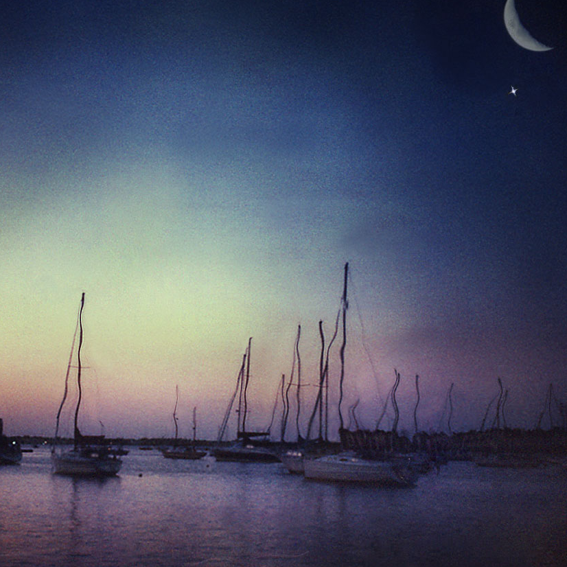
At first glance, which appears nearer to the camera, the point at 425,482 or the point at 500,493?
the point at 500,493

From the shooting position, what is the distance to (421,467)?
98.2 ft

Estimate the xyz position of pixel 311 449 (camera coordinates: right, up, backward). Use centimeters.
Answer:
(104, -624, -2809)

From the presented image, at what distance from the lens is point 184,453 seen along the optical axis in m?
47.3

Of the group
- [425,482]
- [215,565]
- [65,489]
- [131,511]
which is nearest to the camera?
[215,565]

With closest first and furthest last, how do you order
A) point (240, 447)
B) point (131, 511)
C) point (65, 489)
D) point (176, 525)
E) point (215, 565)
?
point (215, 565) → point (176, 525) → point (131, 511) → point (65, 489) → point (240, 447)

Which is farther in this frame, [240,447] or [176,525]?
[240,447]

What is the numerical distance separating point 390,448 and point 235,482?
9088mm

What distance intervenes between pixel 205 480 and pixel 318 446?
4.41 metres

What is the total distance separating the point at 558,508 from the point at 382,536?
312 inches

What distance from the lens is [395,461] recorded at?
78.6 ft

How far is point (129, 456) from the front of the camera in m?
64.0

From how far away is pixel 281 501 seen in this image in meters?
18.6

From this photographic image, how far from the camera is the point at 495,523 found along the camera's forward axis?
14.6 meters

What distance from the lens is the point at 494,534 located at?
12662 millimetres

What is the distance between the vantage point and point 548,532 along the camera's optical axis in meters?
13.0

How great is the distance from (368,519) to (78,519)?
222 inches

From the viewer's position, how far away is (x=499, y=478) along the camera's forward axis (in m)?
34.2

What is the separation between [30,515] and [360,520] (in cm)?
642

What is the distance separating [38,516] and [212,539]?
4.64 m

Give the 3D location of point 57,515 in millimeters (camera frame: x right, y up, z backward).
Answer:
(-4369, -4488, -14052)

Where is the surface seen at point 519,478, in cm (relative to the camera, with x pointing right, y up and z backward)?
(1035, -858, -3325)

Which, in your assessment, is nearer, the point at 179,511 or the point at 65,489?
the point at 179,511
